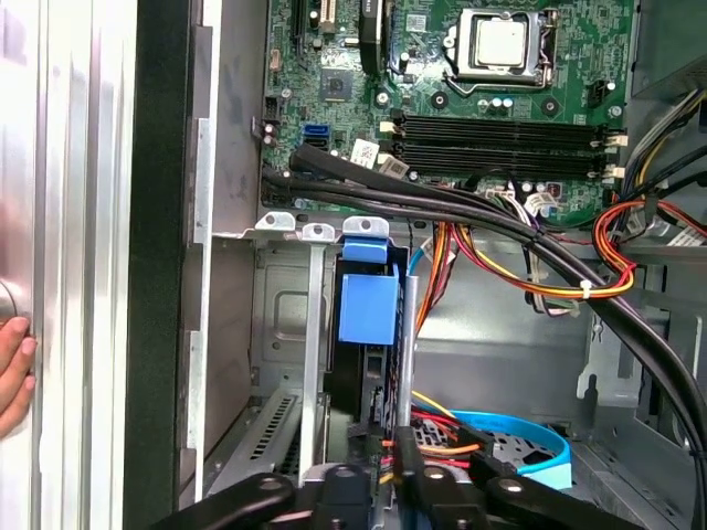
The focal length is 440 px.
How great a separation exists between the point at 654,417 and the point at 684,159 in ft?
0.584

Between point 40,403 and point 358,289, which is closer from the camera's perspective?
point 358,289

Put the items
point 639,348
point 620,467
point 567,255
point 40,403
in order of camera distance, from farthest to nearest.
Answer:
point 40,403 > point 620,467 > point 567,255 > point 639,348

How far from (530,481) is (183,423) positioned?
0.120 m

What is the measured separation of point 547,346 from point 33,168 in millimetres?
416

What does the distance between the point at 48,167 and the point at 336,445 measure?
0.317 meters

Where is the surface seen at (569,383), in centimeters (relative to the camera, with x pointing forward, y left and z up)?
(32.7, -16.2, -8.5)

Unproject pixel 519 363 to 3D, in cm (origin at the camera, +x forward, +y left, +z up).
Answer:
(32.7, -12.5, -7.0)

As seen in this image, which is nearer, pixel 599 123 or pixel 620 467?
pixel 620 467

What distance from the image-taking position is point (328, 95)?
0.996 feet

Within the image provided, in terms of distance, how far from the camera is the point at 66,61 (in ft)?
1.078

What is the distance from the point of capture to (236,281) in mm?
284

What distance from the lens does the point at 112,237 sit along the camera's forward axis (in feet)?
1.110

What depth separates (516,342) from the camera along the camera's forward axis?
0.327 meters

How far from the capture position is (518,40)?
0.963 feet

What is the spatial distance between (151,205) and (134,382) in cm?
6.3

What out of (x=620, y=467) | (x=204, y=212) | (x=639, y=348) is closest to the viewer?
(x=204, y=212)

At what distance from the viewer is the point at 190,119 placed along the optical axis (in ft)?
0.504

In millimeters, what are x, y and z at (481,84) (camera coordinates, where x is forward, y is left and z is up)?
(298, -87, 128)

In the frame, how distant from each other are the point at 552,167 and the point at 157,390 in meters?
0.275

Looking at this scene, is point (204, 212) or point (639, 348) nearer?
point (204, 212)

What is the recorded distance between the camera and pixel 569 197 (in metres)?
0.303

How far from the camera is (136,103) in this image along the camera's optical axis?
0.151 m
